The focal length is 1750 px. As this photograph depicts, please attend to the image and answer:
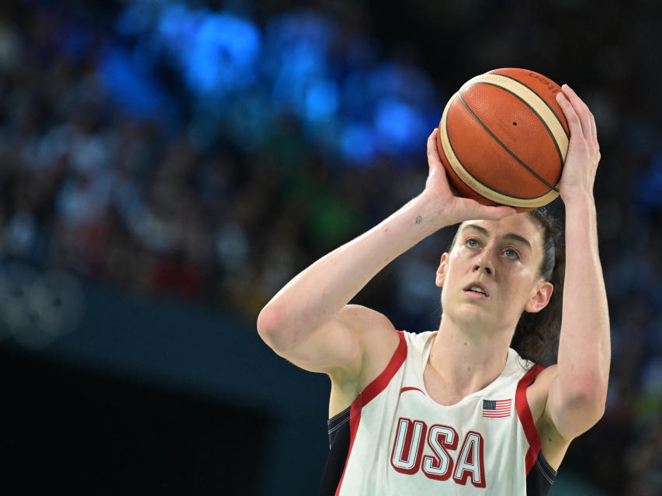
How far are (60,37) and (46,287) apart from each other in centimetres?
437

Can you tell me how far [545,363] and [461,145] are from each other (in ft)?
5.96

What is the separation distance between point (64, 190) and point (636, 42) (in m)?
14.7

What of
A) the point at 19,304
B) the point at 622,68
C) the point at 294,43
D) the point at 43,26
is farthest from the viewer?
the point at 622,68

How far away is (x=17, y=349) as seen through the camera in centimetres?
1331

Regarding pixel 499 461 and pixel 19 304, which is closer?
pixel 499 461

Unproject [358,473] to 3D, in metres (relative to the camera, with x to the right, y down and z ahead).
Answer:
(0.10, 0.81, 6.26)

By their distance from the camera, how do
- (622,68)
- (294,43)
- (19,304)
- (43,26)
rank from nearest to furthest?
1. (19,304)
2. (43,26)
3. (294,43)
4. (622,68)

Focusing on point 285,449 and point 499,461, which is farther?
point 285,449

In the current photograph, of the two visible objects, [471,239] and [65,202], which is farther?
[65,202]

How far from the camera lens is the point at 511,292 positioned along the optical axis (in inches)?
261

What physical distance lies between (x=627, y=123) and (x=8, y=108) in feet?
38.6

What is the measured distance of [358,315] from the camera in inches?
260

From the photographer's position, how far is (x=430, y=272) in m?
18.1

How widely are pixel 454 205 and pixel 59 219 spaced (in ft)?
25.1

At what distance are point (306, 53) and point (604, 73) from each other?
640 cm

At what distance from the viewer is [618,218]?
69.8 ft

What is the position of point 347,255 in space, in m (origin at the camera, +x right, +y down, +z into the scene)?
(0.06, 0.03, 5.99)

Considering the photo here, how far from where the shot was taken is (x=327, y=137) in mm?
19860

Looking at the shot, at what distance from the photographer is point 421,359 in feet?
22.2

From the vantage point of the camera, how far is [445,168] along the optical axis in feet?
21.6

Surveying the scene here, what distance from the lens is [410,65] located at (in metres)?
23.5

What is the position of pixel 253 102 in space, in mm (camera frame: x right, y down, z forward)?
(-842, -1578, 18940)
